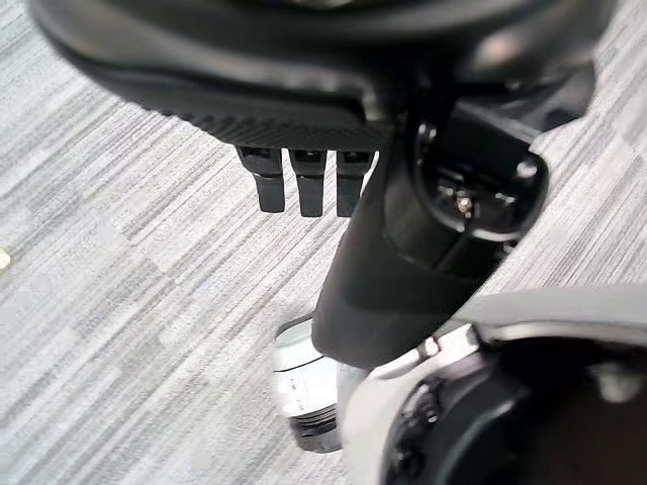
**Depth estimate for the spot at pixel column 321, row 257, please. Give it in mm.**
It's 542 mm away.

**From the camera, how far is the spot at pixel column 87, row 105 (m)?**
Somewhere near 0.503 m.

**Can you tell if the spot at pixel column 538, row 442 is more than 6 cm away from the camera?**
yes

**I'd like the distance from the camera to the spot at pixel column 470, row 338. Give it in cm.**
The camera is 15.5 cm from the spot at pixel column 470, row 338.

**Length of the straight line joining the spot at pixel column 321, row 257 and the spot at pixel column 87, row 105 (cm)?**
That's roughly 46.2 cm.

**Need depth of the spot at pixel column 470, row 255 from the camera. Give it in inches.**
Roughly 2.5 in from the viewpoint.

